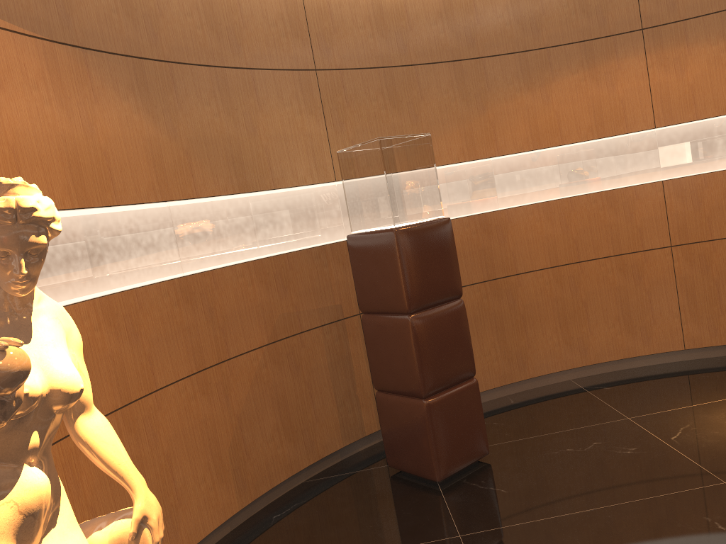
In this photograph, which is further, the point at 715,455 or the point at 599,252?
the point at 599,252

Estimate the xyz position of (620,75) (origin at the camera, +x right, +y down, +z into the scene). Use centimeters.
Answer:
(196, -150, 479)

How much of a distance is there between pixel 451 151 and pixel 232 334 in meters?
2.18

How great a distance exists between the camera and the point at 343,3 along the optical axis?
4.30 metres

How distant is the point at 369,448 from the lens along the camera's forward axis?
172 inches

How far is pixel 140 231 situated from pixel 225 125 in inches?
35.8

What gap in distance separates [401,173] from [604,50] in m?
2.35

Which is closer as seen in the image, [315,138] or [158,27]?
[158,27]

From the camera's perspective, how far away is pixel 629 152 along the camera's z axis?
4853 mm

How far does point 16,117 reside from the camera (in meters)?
2.54

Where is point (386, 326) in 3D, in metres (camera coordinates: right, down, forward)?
(0.13, 0.32, 3.64)

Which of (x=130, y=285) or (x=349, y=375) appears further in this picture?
(x=349, y=375)

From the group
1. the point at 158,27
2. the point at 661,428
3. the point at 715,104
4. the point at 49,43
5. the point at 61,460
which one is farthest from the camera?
the point at 715,104

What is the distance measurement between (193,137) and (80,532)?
2345 mm

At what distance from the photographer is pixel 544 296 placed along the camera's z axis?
194 inches

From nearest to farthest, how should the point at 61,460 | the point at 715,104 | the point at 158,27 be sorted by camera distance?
the point at 61,460
the point at 158,27
the point at 715,104

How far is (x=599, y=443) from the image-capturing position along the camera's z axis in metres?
3.79

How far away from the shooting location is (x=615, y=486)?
3.23 meters

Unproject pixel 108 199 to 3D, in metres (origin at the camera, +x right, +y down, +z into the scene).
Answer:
(-1.20, -0.34, 2.96)

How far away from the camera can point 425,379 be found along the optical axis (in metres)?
3.52

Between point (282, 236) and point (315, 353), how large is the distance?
0.78m

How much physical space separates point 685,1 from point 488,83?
156 centimetres

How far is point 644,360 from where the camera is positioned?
199 inches
